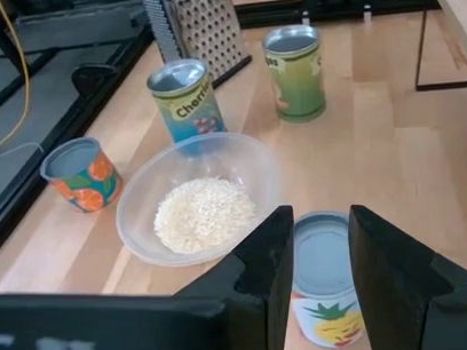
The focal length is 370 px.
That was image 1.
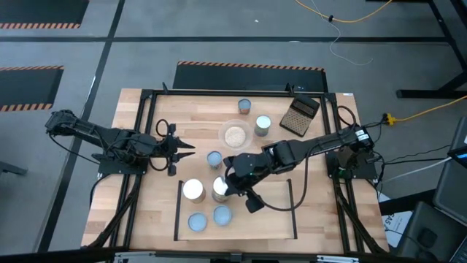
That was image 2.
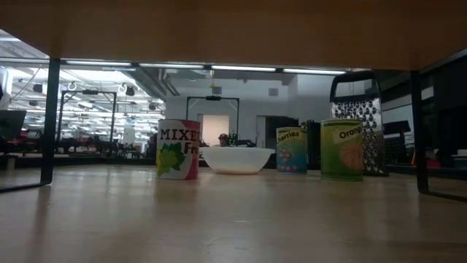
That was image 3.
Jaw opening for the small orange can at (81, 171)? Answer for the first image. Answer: approx. 6.0 cm
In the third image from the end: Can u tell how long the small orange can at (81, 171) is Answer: approx. 8.7 cm
